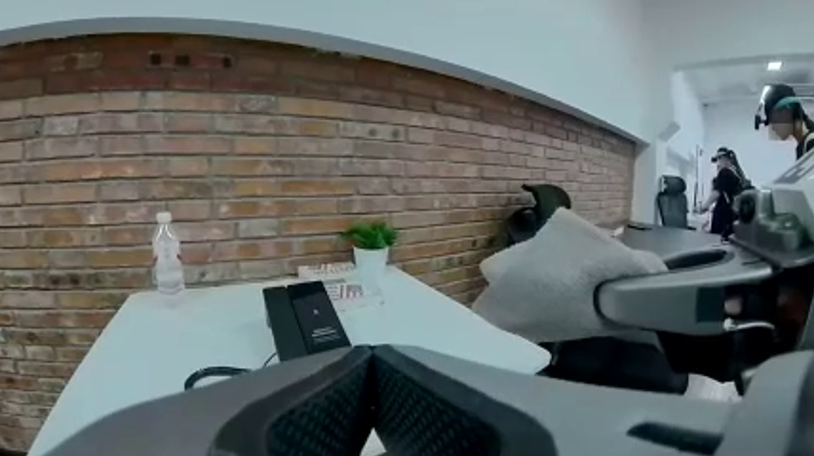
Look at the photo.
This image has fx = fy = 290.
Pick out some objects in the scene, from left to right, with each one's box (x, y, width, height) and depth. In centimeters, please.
- clear plastic bottle: [152, 211, 32, 89], 57.9 cm
- potted green plant: [342, 220, 55, 69], 83.3 cm
- black office chair: [506, 184, 66, 61], 109.0 cm

